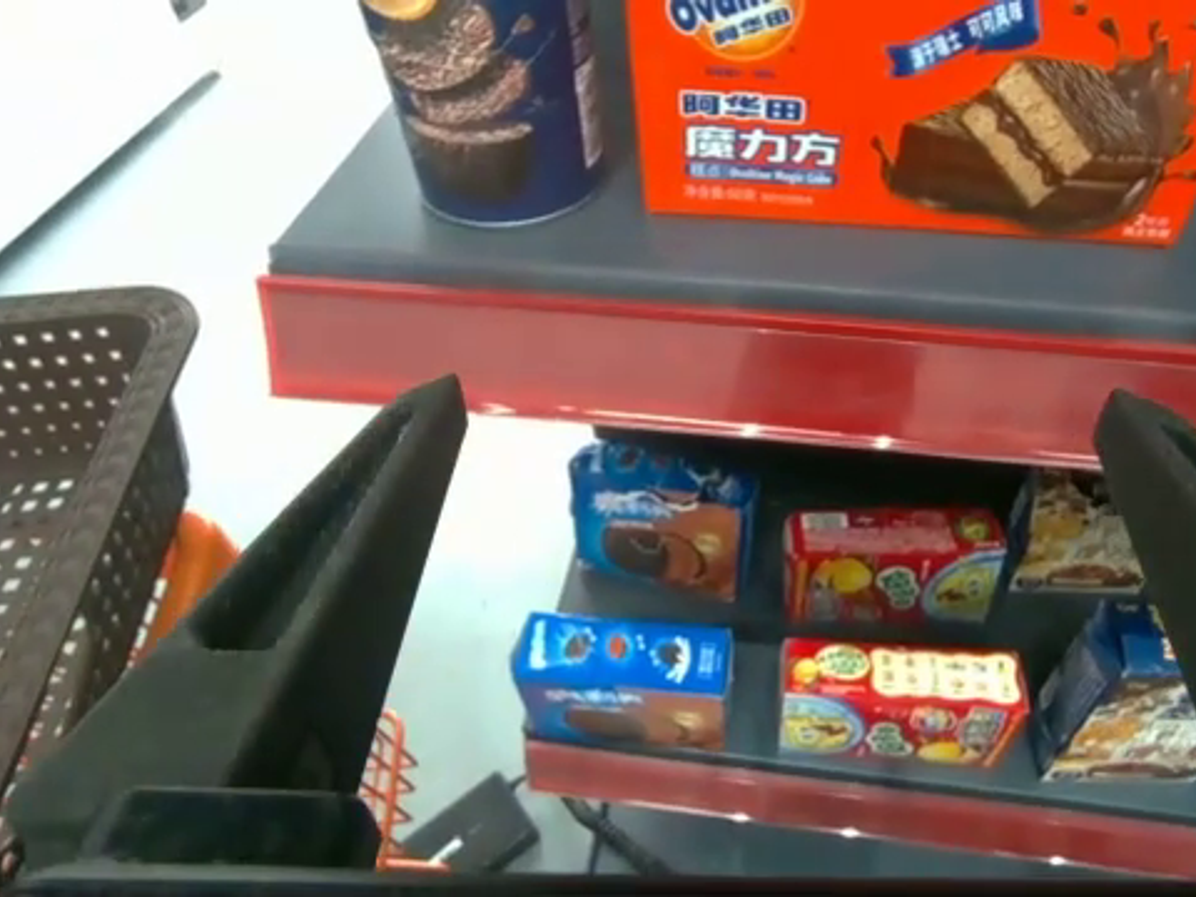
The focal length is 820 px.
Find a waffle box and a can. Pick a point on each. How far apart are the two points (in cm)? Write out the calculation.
Waffle box: at (977, 115), depth ≈ 23.0 cm
Can: at (484, 58), depth ≈ 22.9 cm
Difference across the image ≈ 14.0 cm
Depth difference = 23.0 - 22.9 = 0.1 cm
Total distance = √(difference across the image² + depth difference²) = √(14.0² + 0.1²) = 14.0 cm
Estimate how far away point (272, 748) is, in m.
0.073
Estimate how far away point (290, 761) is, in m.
0.077
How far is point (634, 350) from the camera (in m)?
0.251
